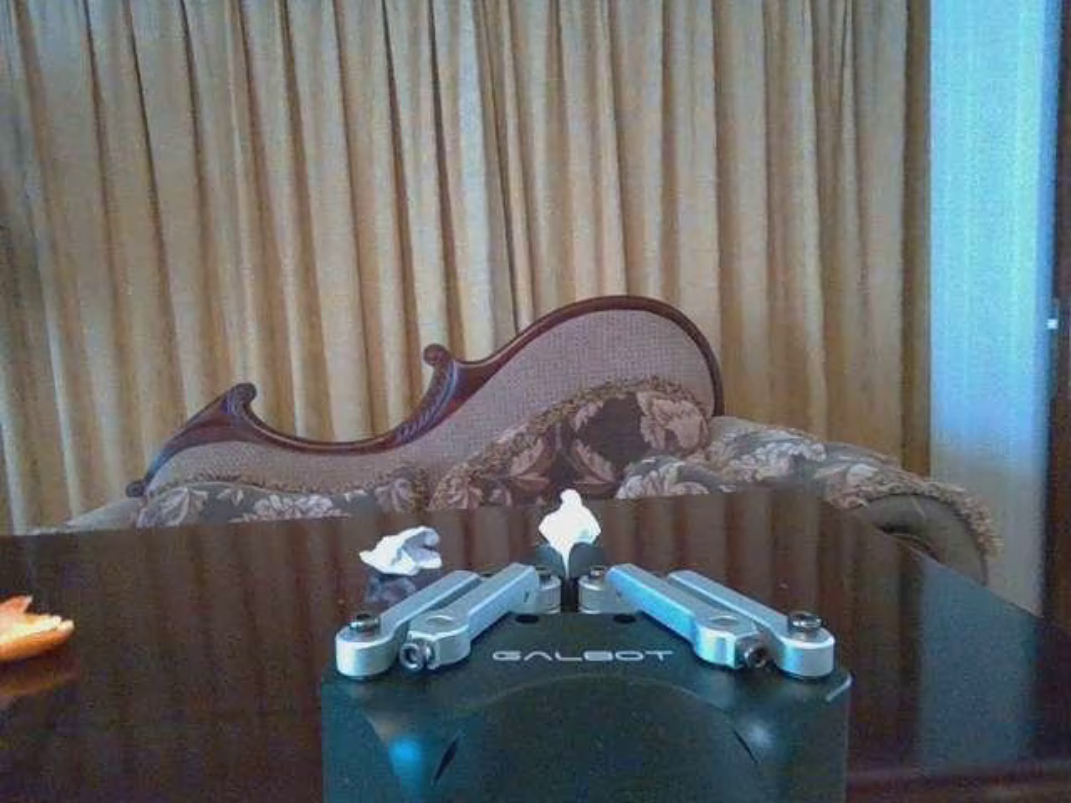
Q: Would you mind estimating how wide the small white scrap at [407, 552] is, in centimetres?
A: About 3 cm
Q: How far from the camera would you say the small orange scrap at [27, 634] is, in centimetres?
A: About 41 cm
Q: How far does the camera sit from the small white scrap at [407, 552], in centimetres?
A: About 52 cm
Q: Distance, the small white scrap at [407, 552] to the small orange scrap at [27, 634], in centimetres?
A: About 25 cm
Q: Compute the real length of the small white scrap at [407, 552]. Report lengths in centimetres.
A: About 6 cm
